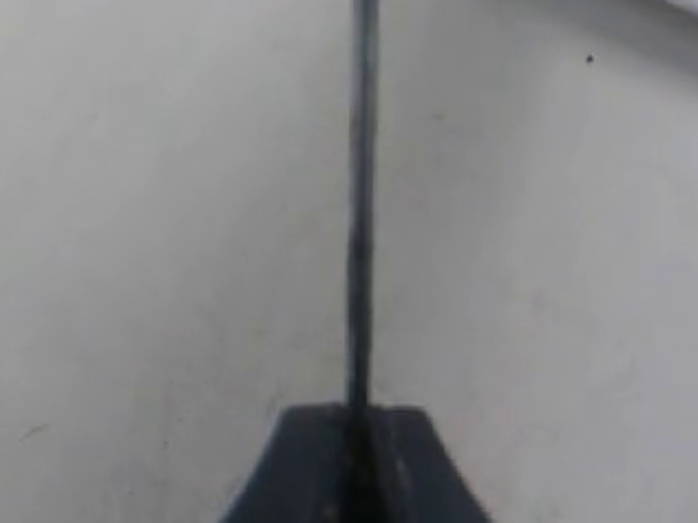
Question: Could you tell me how far apart pixel (643, 420) and pixel (641, 303) really are? Answer in m.
Answer: 0.029 meters

Question: Say the depth of pixel (641, 303). Answer in m.
Answer: 0.273 meters

Question: What's the camera depth reading for pixel (93, 340)? Answer in m.
Answer: 0.249 meters

Question: If you measured straight from pixel (43, 336) to pixel (663, 354) with a ruler, what would you get? Answer in m.
Answer: 0.150 meters

Question: Checking: how far is pixel (288, 168) from pixel (135, 453)? Answer in m.
Answer: 0.074 meters

Question: How far away does pixel (135, 453) sit from the point where this was shot? Answer in m.
Answer: 0.249 meters

Question: Guess how far pixel (288, 168) is from the lens. Answer in m.
Answer: 0.260 meters

